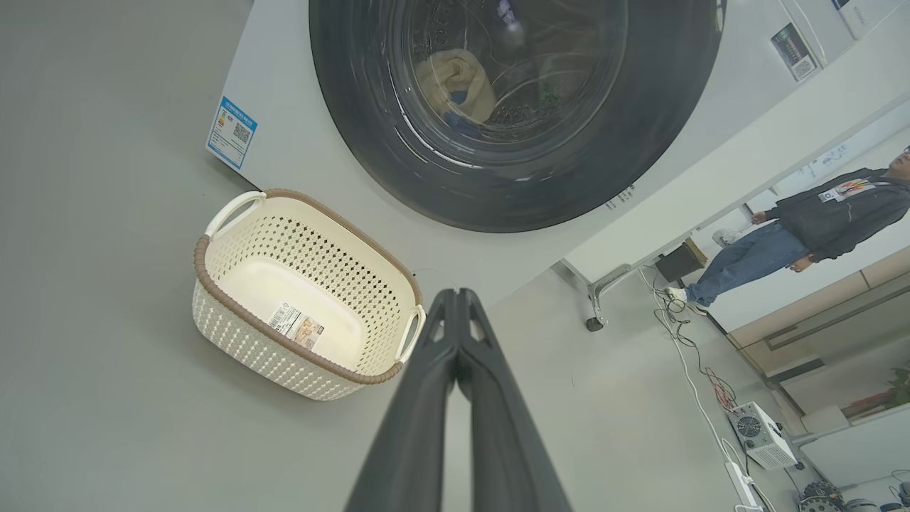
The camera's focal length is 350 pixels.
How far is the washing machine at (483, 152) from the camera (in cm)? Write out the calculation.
Physical size ≈ 75.9 cm
Edges: (212, 152), (708, 152)
Size in the image = 708 - 212 = 496 px
Depth = focal length · physical size / size in the image = 350 · 75.9 / 496 = 53.6 cm
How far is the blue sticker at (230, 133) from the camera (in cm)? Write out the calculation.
Physical size ≈ 7.1 cm
Edges: (212, 126), (251, 141)
Size in the image = √((251 - 212)² + (141 - 126)²) = 42 px
Depth = focal length · physical size / size in the image = 350 · 7.1 / 42 = 59.2 cm
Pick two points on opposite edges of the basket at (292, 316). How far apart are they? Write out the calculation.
Physical size ≈ 23.8 cm
Edges: (256, 371), (352, 226)
Size in the image = √((352 - 256)² + (371 - 226)²) = 174 px
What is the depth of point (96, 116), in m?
0.507
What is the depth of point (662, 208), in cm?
116.2
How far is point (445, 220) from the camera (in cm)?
52.0
